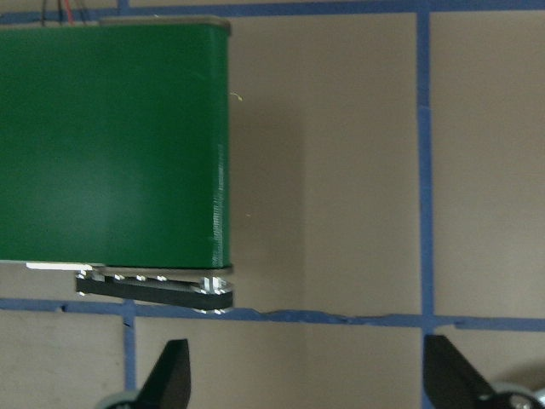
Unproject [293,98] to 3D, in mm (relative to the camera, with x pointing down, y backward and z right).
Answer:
(-85, -318, 14)

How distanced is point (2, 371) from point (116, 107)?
270 mm

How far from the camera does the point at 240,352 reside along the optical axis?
1.073 ft

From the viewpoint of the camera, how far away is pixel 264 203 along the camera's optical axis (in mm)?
323

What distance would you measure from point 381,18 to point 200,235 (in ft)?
0.722

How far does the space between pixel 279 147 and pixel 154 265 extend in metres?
0.135

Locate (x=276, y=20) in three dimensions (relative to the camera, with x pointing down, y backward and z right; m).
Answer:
(-0.147, -0.317, 0.000)

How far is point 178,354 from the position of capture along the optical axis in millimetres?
133

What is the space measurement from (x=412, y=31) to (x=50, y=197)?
0.292 meters

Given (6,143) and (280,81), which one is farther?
(280,81)

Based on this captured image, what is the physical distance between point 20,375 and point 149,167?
0.244 meters

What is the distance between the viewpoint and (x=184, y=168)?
25.1cm

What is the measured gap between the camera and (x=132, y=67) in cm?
25.0

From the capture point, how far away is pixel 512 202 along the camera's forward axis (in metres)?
0.305

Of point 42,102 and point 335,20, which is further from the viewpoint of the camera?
point 335,20

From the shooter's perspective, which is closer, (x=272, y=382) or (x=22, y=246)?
(x=22, y=246)

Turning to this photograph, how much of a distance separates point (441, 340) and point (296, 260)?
18.9 cm

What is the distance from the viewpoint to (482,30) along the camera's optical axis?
0.304 meters

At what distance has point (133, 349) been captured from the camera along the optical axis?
13.16 inches

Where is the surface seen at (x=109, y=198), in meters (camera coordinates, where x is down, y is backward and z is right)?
(-0.003, -0.257, -0.109)

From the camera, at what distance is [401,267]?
12.34 inches
